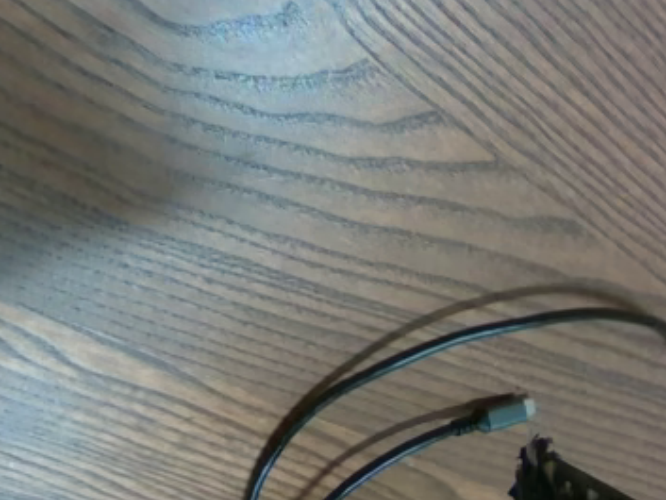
Input: Which object has the greater depth, the surface at (319, 159) or the surface at (527, 357)?
[A] the surface at (527, 357)
[B] the surface at (319, 159)
Output: A
Input: Distance of the surface at (195, 21) from the lens?
[A] 1.3 in
[B] 2.2 in
[C] 6.6 in
[D] 3.8 in
Output: C
Input: Looking at this photo, what's the depth of the surface at (46, 408)?
[A] 14.8 in
[B] 28.3 in
[C] 4.1 in
[D] 7.8 in
Output: D
